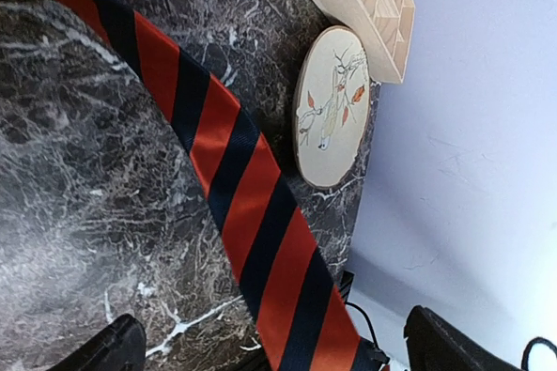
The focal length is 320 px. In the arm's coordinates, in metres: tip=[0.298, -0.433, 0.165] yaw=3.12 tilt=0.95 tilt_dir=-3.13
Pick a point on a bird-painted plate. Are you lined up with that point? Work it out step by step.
Bird-painted plate: pixel (332, 91)
Spot straight below the gripper: (77, 200)
Error right in the image ≈ 0.306 m
Error up in the image ≈ 0.020 m
Image right, in the arm's axes = (cos(yaw), sin(yaw)) = (cos(3.12), sin(3.12)) = (-1.000, 0.022)
Image up, in the arm's axes = (-sin(yaw), cos(yaw)) = (-0.022, -1.000)
Move = error right × image right + error up × image up = 0.306 × (-1.000, 0.022) + 0.020 × (-0.022, -1.000) = (-0.306, -0.013) m
Target = tip + move = (0.298, -0.433) + (-0.306, -0.013) = (-0.008, -0.446) m
Length of the move = √((-0.306)² + (-0.013)²) = 0.306 m
Lined up (within 0.02 m)? 0.306 ≥ 0.02, so no
